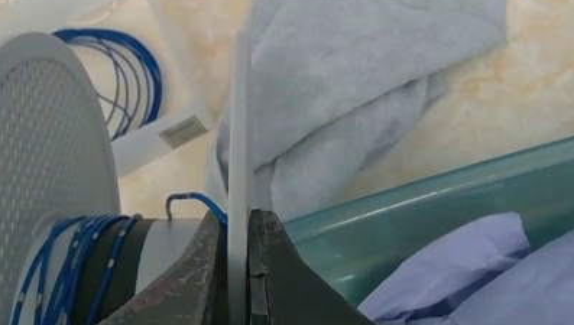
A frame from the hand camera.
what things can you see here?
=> grey cloth, greenish container, purple material, blue cord, gripper jaws
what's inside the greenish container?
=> there's some pale purple material in it.
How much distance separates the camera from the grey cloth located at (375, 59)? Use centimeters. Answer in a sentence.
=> Its depth is about 43.3 cm.
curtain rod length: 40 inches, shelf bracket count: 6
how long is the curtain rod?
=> the curtain rod is 40 inches long.
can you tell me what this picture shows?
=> a gripper's dark jaws are seen up close over a pale mottled surface, with a cloth, a greenish container and some blue cord around.
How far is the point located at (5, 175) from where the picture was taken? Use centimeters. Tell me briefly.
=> Roughly 15.8 cm.
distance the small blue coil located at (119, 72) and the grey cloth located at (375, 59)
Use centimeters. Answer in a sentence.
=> I get 20.5 cm.
